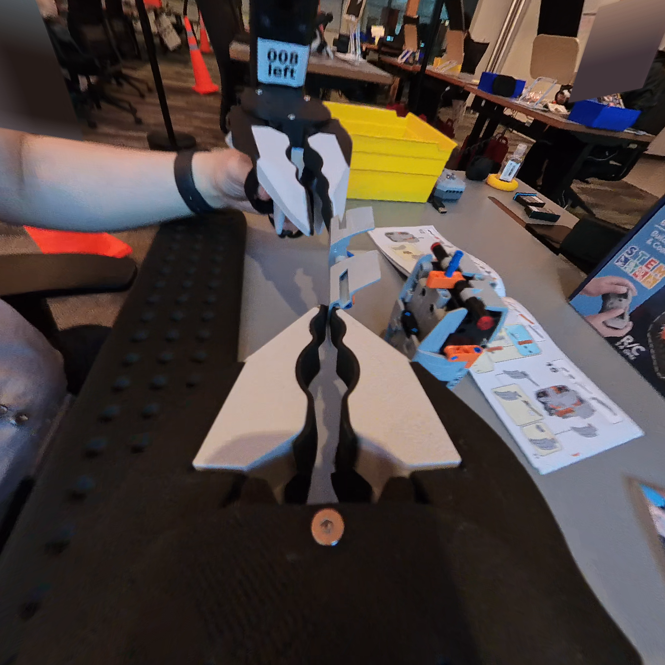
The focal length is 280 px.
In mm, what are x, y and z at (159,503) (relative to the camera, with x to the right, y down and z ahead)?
(-36, 35, 57)

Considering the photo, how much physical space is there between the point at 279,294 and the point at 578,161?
254.8 cm

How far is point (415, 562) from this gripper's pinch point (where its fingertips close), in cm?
12.0

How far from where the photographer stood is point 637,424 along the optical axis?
0.835 ft

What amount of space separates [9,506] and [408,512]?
0.33 metres

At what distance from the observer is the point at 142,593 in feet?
0.14

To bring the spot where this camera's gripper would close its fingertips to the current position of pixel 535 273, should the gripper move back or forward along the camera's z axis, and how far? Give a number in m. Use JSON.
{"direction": "forward", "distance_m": 0.263}

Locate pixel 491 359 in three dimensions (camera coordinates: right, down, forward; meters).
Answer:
(0.159, 0.027, 0.279)

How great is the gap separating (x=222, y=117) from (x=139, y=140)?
1.30 metres

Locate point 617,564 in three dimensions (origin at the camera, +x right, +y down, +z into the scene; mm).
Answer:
(183, 149, 179)

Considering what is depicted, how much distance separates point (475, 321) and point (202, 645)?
0.16 m

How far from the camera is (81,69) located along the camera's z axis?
231.8 cm

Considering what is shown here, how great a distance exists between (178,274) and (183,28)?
23.623 ft

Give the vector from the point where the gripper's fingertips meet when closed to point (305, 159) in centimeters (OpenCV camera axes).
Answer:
(-1.9, -12.1, 6.3)

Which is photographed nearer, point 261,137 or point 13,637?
point 13,637

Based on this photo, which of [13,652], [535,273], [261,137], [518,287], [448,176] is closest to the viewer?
[13,652]

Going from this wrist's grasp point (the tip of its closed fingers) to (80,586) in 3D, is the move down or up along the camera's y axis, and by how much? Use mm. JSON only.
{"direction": "down", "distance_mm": 55}

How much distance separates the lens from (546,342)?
307 millimetres

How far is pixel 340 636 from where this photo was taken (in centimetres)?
3.9

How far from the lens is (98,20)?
232.9cm

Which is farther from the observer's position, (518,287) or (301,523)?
(518,287)

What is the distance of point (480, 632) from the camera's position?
0.128 feet

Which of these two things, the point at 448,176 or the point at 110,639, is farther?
the point at 448,176

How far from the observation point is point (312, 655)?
37mm

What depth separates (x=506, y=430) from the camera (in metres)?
0.23

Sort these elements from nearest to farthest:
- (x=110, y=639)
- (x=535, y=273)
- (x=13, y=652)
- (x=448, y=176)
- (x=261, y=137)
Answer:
(x=110, y=639)
(x=13, y=652)
(x=261, y=137)
(x=535, y=273)
(x=448, y=176)

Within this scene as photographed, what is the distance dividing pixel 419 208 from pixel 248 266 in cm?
35.5
